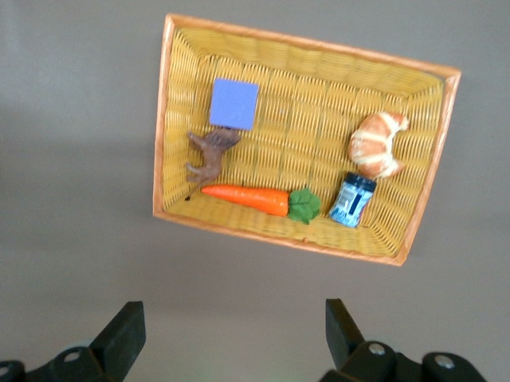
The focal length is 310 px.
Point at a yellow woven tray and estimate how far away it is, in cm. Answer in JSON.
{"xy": [321, 87], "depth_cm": 46.2}
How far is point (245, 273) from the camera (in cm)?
54.2
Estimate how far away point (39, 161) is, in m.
0.51
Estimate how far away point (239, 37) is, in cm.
39.5
